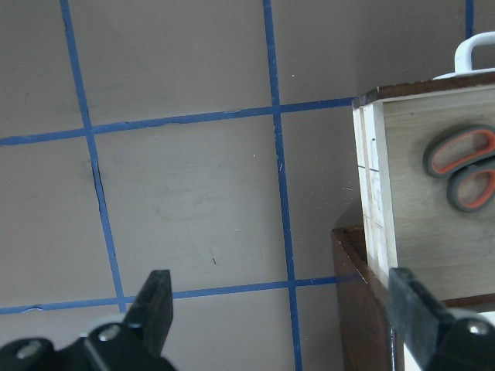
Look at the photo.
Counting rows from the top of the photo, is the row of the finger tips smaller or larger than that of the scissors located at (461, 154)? larger
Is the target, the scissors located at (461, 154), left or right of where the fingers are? right
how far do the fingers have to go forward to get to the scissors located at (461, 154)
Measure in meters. 0.193 meters
